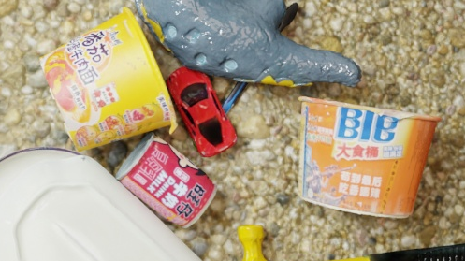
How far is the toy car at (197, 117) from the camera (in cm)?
96.0
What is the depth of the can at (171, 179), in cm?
93.1
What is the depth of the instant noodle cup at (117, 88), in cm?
90.2
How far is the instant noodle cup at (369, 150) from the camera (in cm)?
93.3
